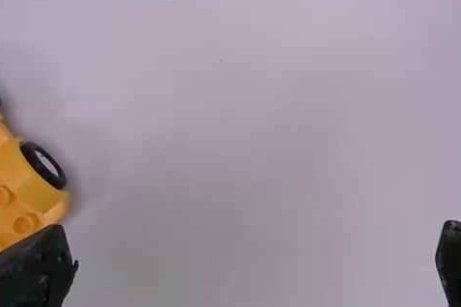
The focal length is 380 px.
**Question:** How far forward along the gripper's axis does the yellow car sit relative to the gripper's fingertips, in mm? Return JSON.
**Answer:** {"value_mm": 59}

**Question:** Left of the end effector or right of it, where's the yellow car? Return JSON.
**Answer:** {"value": "left"}

